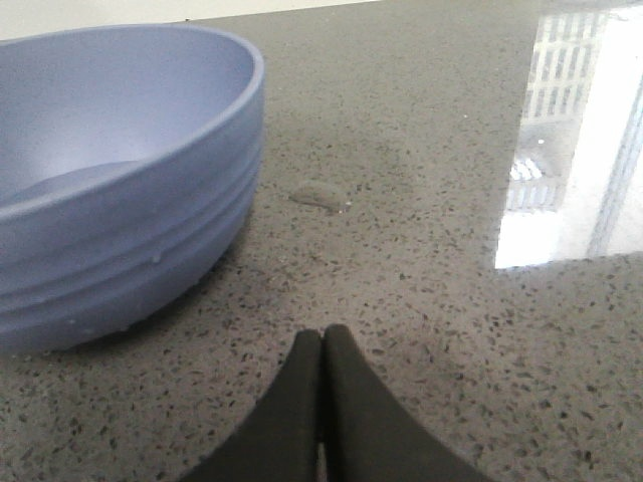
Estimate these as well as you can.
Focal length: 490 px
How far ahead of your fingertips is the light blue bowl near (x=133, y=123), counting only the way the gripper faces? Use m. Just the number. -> 0.131
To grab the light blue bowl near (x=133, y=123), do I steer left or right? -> left
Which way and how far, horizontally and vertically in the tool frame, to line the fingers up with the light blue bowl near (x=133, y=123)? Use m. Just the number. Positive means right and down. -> (-0.086, -0.038)
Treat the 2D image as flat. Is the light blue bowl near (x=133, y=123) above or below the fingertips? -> above
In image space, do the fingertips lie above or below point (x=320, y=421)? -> above
